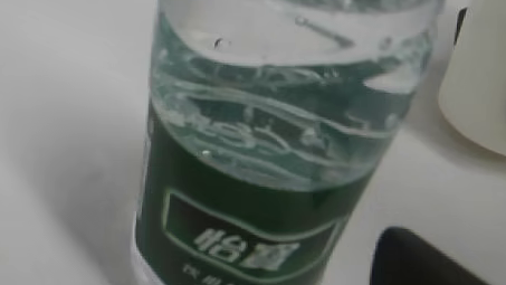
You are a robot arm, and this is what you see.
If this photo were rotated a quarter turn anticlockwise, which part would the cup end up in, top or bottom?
top
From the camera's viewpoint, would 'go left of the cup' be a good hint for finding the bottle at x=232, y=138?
yes
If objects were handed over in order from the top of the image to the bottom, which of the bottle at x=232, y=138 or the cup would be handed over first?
the cup
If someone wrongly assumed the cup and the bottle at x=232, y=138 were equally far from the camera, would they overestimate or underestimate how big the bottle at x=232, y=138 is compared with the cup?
overestimate
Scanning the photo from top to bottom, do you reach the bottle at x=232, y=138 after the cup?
yes
